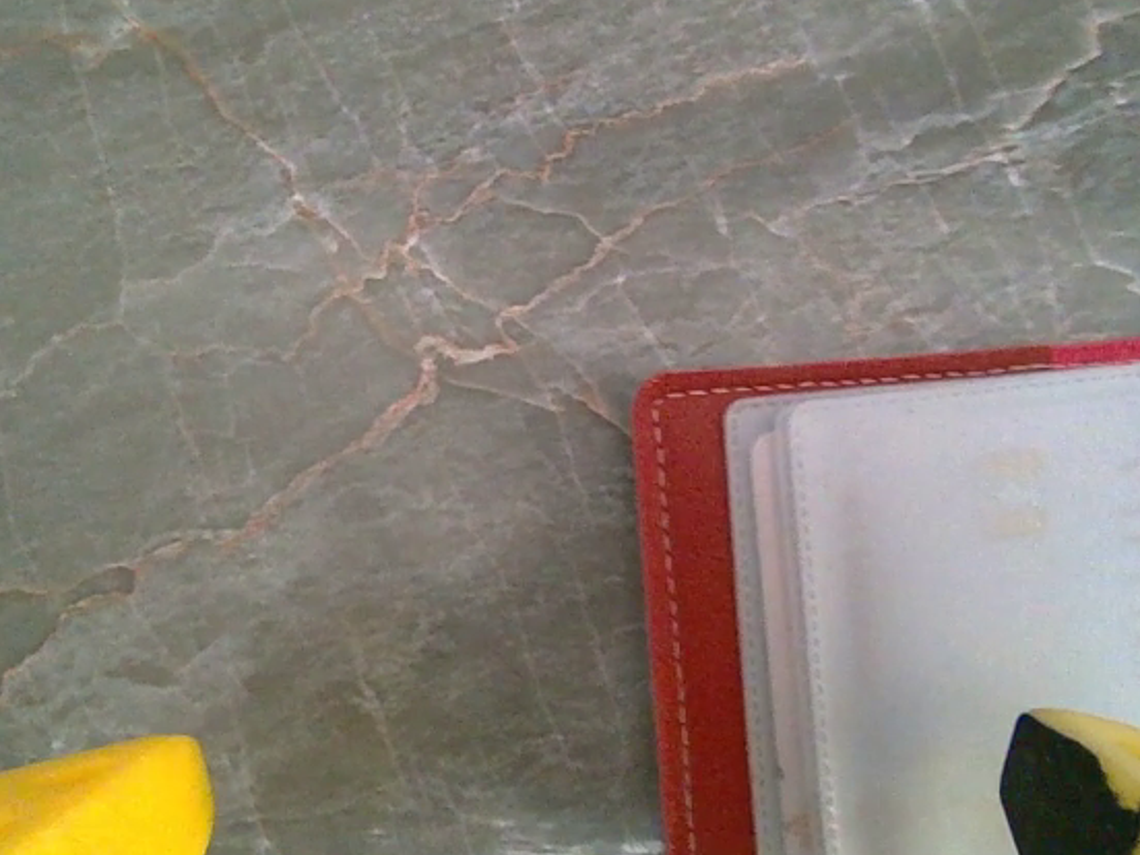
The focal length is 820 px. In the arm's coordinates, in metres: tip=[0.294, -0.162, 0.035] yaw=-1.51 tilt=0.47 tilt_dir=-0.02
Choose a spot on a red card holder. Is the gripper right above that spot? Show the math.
Red card holder: at (678, 412)
Going straight down, the gripper lands at: (598, 696)
Error right in the image: about 0.011 m
Error up in the image: about 0.040 m
Image right, in the arm's axes = (cos(yaw), sin(yaw)) = (cos(-1.51), sin(-1.51)) = (0.061, -0.998)
Image up, in the arm's axes = (-sin(yaw), cos(yaw)) = (0.998, 0.061)
Move = error right * image right + error up * image up = 0.011 * (0.061, -0.998) + 0.040 * (0.998, 0.061) = (0.041, -0.009) m
New position = tip + move = (0.294, -0.162) + (0.041, -0.009) = (0.335, -0.171) m
Length of the move = sqrt(0.041^2 + (-0.009)^2) = 0.042 m
Lined up (within 0.02 m)? 0.042 >= 0.02, so no
